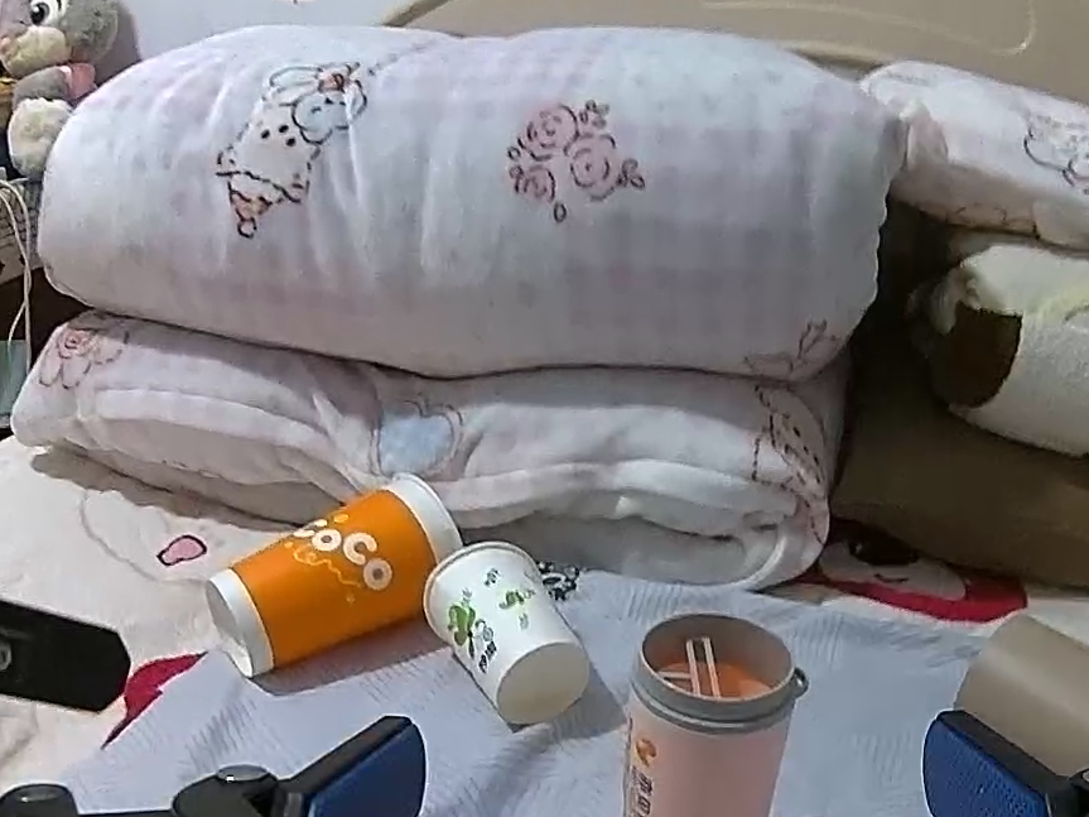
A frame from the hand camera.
Along its longest axis, how long is the white paper cup @ column 490, row 608?
a) 3.9in b) 2.2in
a
how far the orange cup @ column 342, row 578 from the white paper cup @ column 490, row 608
a) 1.6in b) 3.5in
b
1in of clearance, enough for the white paper cup @ column 490, row 608?
a) No b) Yes
a
